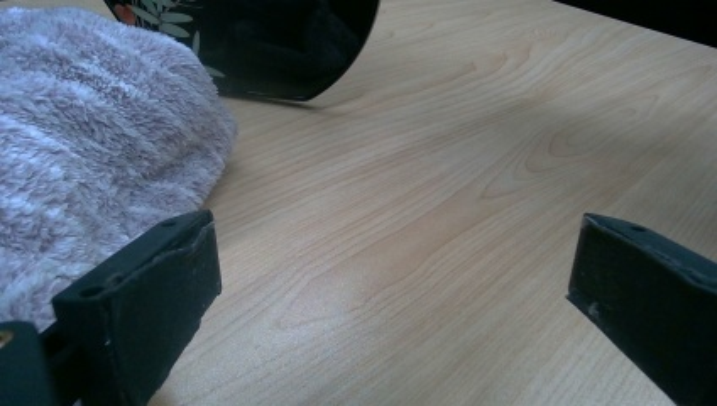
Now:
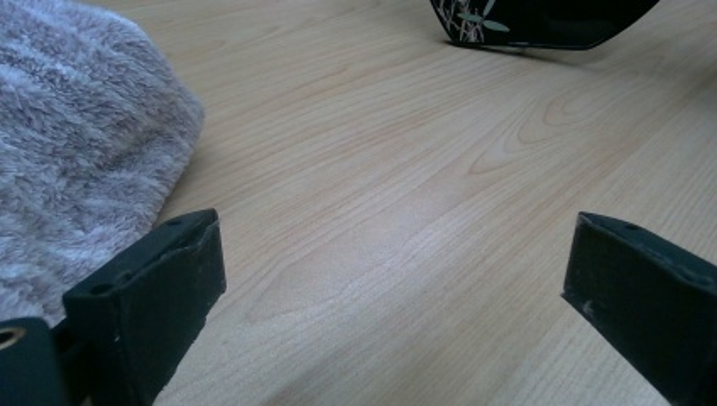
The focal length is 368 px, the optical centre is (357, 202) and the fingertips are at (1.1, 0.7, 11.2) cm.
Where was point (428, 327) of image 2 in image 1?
[448, 339]
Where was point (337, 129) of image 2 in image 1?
[357, 151]
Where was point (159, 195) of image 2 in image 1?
[195, 205]
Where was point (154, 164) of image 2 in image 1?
[192, 177]
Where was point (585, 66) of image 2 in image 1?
[585, 103]
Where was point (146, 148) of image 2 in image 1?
[186, 161]
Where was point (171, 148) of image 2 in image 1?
[208, 162]
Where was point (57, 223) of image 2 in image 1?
[108, 227]
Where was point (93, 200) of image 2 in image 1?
[137, 207]
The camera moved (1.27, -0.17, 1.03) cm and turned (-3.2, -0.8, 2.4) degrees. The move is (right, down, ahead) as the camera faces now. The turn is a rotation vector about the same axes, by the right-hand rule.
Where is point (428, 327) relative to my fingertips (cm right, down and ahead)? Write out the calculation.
Same point in image 1: (448, 339)
Lens distortion: small
Without the rotation = (448, 339) rotated by (3.2, 0.8, -2.4) degrees = (457, 313)
Shift in x = 457 - 428 = 29 px
Pixels from centre = 457 - 357 = 100 px
Depth = (focal length * move right - pixels from centre * move ahead) / shift = (368 * 1.27 - 100 * 1.03) / 29 = (467.36 - 103) / 29 = 364.36 / 29 = 12.6 cm
Right of the camera = (x - centre x) * depth / focal length = (428 - 357) * 12.6 / 368 = 2.4 cm
Down from the camera = (y - centre y) * depth / focal length = (327 - 202) * 12.6 / 368 = 4.3 cm
Offset = (right, down, depth) - fingertips = (2.4, 4.3, 12.6) - (1.1, 0.7, 11.2) = (1.3, 3.6, 1.4) cm
Would the fingertips close on that exact spot? no
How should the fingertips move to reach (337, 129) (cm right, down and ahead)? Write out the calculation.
Same point in image 1: (357, 151)
Lens distortion: small
Without the rotation = (357, 151) rotated by (3.2, 0.8, -2.4) degrees = (360, 130)
Shift in x = 360 - 337 = 23 px
Pixels from centre = 360 - 357 = 3 px
Depth = (focal length * move right - pixels from centre * move ahead) / shift = (368 * 1.27 - 3 * 1.03) / 23 = (467.36 - 3.09) / 23 = 464.27 / 23 = 20.2 cm
Right of the camera = (x - centre x) * depth / focal length = (337 - 357) * 20.2 / 368 = -1.1 cm
Down from the camera = (y - centre y) * depth / focal length = (129 - 202) * 20.2 / 368 = -4.0 cm
Offset = (right, down, depth) - fingertips = (-1.1, -4.0, 20.2) - (1.1, 0.7, 11.2) = (-2.2, -4.7, 9.0) cm
Would the fingertips close on that exact spot? no
